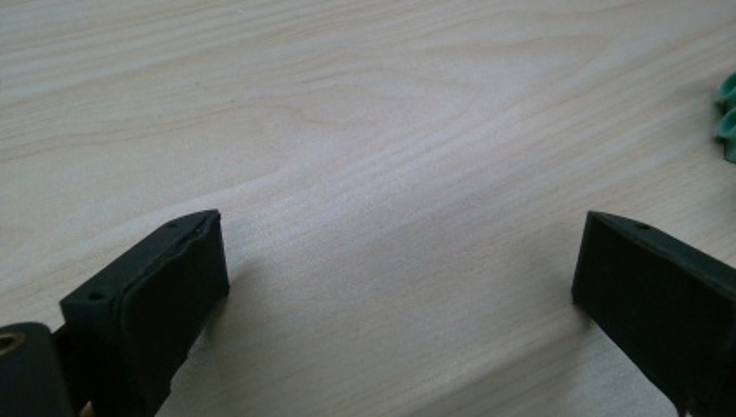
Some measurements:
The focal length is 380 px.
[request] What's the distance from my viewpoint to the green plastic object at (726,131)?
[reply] 4.6 inches
